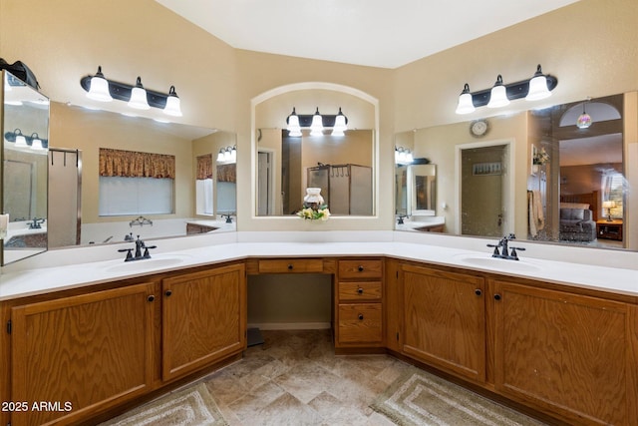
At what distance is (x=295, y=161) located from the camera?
8.82 ft

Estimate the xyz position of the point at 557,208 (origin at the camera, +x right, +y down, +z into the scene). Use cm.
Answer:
(167, -3, 189)

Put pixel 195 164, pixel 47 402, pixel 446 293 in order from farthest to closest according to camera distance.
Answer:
1. pixel 195 164
2. pixel 446 293
3. pixel 47 402

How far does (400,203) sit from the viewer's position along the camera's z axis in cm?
262

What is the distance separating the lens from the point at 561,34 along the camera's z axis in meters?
1.88

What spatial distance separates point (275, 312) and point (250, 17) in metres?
2.56

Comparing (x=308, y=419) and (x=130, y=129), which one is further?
(x=130, y=129)

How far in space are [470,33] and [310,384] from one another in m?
2.95

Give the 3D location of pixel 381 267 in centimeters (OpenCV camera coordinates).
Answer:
(48, 43, 210)

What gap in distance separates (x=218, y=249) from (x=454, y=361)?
1.89 metres

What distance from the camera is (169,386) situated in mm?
1761

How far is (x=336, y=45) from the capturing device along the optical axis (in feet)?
7.84

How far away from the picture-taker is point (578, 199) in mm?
1839

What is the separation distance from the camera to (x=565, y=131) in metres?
1.88

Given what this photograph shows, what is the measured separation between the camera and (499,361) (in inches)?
62.9

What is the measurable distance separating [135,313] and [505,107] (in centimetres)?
291

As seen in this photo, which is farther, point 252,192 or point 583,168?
point 252,192

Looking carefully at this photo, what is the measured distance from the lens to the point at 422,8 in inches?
77.4

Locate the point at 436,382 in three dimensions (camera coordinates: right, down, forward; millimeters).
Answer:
(807, 1168, 1863)

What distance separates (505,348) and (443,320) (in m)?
0.36

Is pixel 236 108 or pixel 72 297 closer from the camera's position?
pixel 72 297

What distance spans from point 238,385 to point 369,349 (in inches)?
40.1

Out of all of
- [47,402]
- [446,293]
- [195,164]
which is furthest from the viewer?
[195,164]
